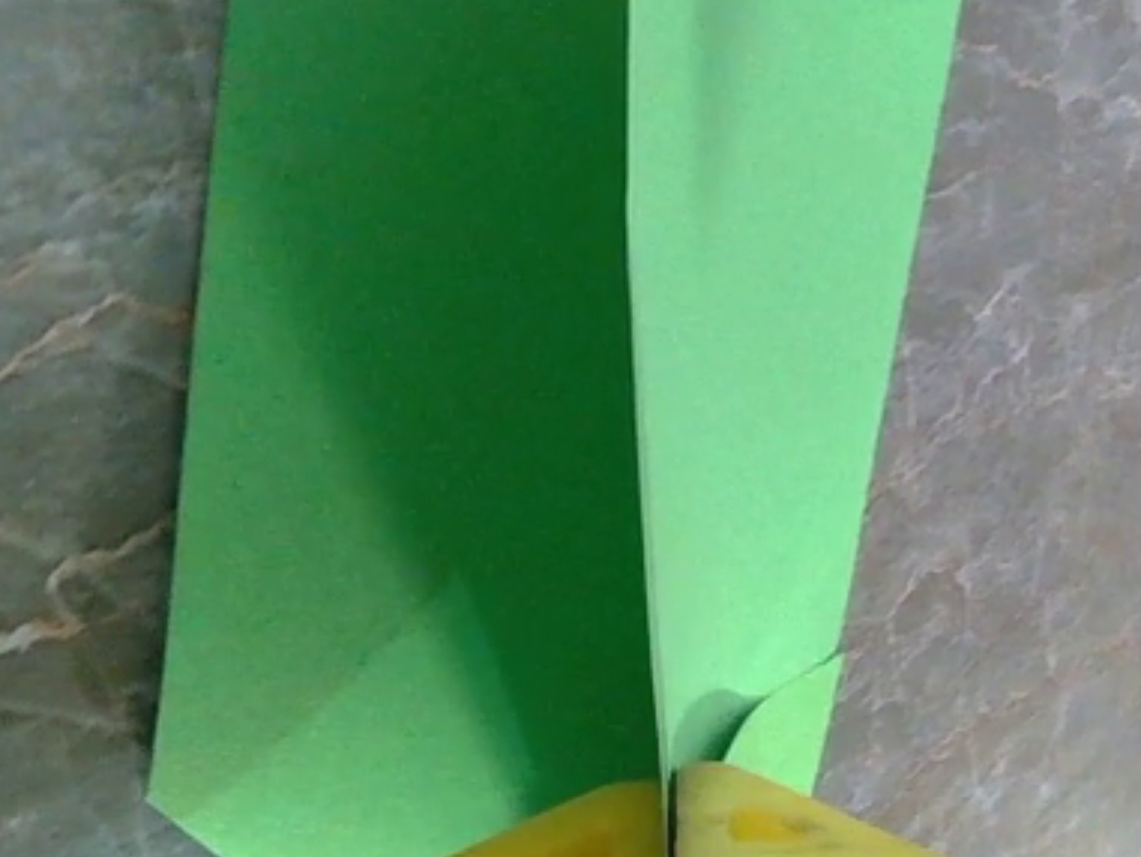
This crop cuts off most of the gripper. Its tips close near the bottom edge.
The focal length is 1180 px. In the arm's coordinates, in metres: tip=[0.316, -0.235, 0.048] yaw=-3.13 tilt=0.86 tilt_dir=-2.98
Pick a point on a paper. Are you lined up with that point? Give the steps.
Paper: pixel (543, 211)
Going straight down, the gripper lands at: (441, 680)
Error right in the image ≈ 0.016 m
Error up in the image ≈ 0.044 m
Image right, in the arm's axes = (cos(yaw), sin(yaw)) = (cos(-3.13), sin(-3.13)) = (-1.000, -0.012)
Image up, in the arm's axes = (-sin(yaw), cos(yaw)) = (0.012, -1.000)
Move = error right × image right + error up × image up = 0.016 × (-1.000, -0.012) + 0.044 × (0.012, -1.000) = (-0.015, -0.044) m
New position = tip + move = (0.316, -0.235) + (-0.015, -0.044) = (0.301, -0.279) m
Length of the move = √((-0.015)² + (-0.044)²) = 0.046 m
Lined up (within 0.02 m)? 0.046 ≥ 0.02, so no
